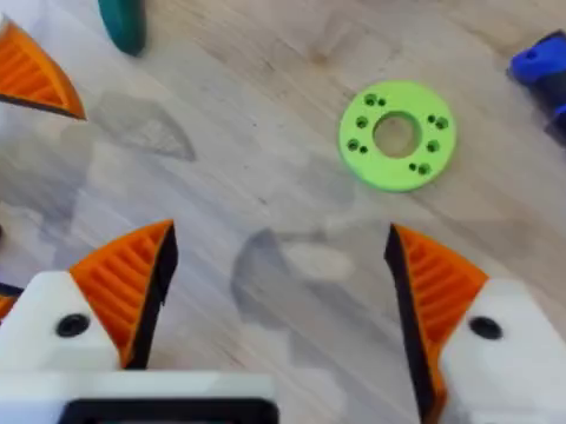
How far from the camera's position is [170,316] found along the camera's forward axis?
1.249 ft

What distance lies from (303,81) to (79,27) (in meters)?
0.212

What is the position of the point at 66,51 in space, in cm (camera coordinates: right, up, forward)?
(-19.8, 14.8, 38.8)

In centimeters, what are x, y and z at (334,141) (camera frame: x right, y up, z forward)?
(4.3, 5.9, 36.4)

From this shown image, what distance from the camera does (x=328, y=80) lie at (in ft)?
1.193

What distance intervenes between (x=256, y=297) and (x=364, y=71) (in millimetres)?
213

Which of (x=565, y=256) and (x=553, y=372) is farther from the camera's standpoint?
(x=565, y=256)

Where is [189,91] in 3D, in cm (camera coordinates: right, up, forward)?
(-8.3, 10.7, 37.6)

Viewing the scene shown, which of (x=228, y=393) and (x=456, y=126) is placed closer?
(x=228, y=393)

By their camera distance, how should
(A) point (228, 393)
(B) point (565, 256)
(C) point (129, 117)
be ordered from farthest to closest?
(C) point (129, 117)
(B) point (565, 256)
(A) point (228, 393)

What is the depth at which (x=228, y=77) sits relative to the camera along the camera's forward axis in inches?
14.67

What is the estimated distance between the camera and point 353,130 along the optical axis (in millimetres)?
343

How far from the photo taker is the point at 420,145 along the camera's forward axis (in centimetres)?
33.8

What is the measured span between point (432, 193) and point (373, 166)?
0.185 ft

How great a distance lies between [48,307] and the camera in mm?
125

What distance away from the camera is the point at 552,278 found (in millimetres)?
345

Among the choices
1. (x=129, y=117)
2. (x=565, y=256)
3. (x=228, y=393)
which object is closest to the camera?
(x=228, y=393)

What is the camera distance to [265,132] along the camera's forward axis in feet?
1.213

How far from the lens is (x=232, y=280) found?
0.374 m

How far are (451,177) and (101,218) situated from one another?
0.997ft

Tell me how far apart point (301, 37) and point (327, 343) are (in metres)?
0.261

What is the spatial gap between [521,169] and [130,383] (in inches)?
13.53

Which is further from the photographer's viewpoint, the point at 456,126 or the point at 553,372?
the point at 456,126
